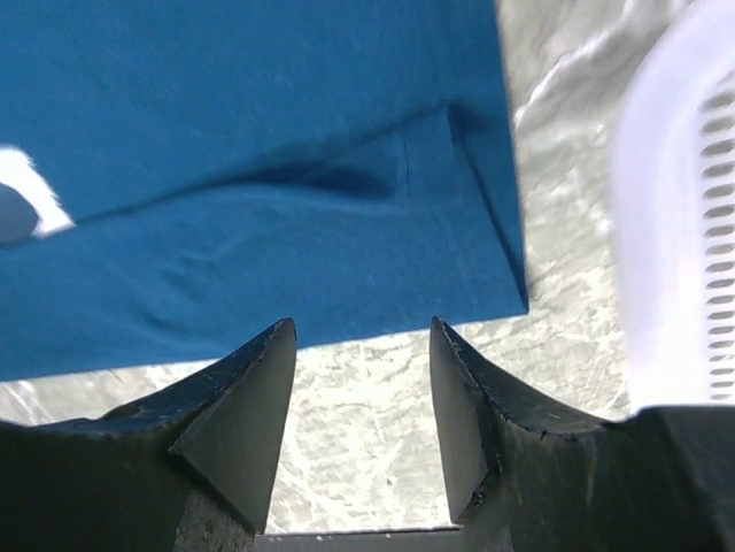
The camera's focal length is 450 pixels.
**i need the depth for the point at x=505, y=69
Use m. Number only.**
0.182

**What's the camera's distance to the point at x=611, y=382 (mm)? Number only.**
261

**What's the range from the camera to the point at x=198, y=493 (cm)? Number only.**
7.1

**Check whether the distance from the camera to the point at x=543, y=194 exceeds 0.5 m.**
no

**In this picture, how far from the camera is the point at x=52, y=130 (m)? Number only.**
0.243

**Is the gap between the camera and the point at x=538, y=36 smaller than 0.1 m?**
no

